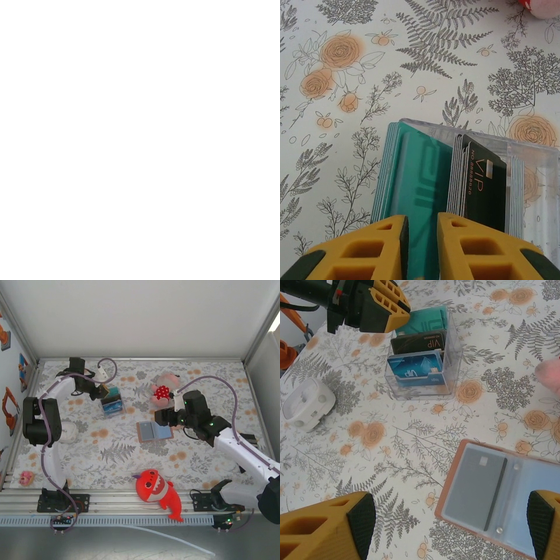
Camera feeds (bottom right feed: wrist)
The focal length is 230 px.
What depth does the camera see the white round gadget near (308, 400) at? around 40.8 cm
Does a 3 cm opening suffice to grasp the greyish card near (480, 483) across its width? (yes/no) no
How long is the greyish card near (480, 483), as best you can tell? around 9.1 cm
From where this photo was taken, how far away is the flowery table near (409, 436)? around 35.7 cm
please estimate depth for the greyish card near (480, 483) around 27.7 cm
